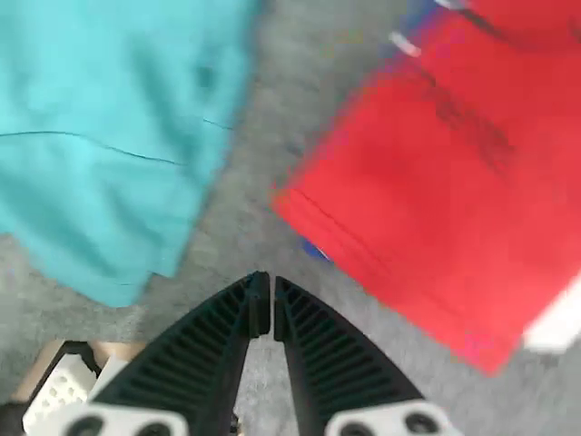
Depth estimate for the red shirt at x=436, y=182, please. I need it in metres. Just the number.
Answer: 0.176
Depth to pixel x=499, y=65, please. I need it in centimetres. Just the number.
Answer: 16.6
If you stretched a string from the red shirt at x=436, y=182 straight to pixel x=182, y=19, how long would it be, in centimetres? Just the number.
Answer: 14.3
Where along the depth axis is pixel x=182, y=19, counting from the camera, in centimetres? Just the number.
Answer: 20.0
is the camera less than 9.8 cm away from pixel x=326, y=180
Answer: Nope.
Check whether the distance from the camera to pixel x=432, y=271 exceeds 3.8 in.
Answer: Yep.
